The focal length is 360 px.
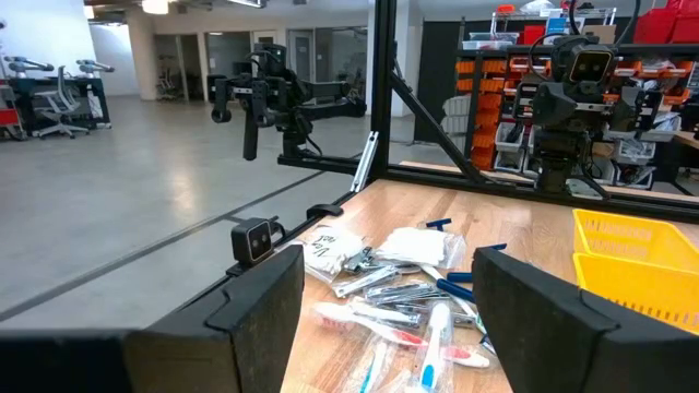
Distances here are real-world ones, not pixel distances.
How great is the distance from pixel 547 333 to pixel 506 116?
2.838 metres

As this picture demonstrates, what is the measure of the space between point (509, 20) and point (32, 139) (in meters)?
5.647

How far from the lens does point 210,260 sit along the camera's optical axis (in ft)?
6.576

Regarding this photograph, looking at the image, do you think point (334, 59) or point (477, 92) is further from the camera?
point (334, 59)

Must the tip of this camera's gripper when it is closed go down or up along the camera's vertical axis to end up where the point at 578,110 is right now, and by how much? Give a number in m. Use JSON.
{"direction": "up", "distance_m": 0.147}

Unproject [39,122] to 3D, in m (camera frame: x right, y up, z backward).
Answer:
(-3.752, 0.913, -4.249)

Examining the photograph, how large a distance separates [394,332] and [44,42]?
565.9 centimetres

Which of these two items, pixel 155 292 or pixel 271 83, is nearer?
pixel 271 83

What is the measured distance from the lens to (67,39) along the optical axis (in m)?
4.320

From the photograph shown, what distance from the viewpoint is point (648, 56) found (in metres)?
1.864

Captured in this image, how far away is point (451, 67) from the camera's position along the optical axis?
3.058 metres

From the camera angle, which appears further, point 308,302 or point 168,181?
point 168,181

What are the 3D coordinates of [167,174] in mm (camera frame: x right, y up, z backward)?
(-1758, 234, -3393)

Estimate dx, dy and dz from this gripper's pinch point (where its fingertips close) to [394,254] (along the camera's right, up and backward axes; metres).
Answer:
(0.047, -0.055, -0.356)

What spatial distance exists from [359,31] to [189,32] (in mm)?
2310

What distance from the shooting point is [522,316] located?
3.09 inches

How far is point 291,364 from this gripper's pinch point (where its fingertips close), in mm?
229

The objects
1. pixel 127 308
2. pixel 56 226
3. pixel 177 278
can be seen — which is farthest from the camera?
pixel 56 226

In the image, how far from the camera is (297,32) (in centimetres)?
457.6

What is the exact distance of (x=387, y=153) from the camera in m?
0.810

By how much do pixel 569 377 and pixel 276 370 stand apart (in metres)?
0.060

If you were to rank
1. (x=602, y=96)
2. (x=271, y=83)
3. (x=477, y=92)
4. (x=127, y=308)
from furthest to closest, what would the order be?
(x=477, y=92)
(x=127, y=308)
(x=271, y=83)
(x=602, y=96)

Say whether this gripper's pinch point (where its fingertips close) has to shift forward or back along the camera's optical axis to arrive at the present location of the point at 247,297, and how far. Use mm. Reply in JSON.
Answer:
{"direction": "back", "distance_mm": 39}

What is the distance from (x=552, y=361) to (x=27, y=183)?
4132 millimetres

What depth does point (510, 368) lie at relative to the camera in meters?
0.084

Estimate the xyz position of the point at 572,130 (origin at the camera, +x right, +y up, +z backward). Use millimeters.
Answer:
(374, 115, -595)

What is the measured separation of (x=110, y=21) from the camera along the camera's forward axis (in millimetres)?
4694
